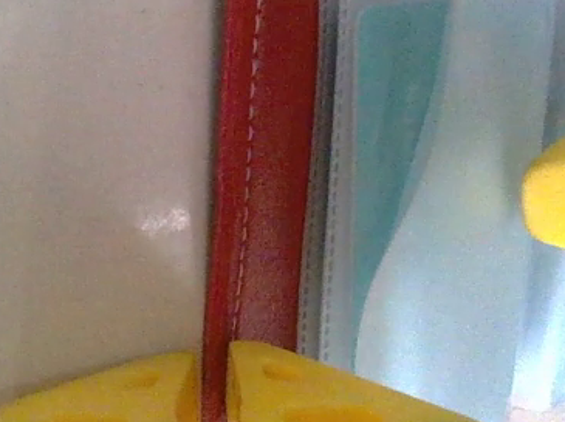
(1) Suppose the thin teal credit card located at x=390, y=130 gets flicked horizontally so it crosses the whole picture before leaving. Does it go left or right?
Solution: Left.
(2) Suppose the thin teal credit card located at x=390, y=130 gets nudged to the right in the picture; would it end up more centred?
Solution: No.
